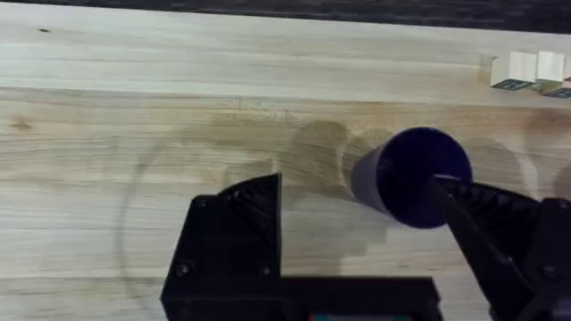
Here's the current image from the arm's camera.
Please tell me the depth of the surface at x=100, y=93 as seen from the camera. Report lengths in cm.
33.9 cm
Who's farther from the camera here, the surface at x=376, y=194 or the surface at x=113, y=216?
the surface at x=113, y=216
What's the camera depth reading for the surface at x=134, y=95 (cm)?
34.1 cm
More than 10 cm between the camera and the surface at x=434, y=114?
yes
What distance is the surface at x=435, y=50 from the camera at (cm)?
36.8 cm
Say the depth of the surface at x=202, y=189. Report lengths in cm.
33.5 cm
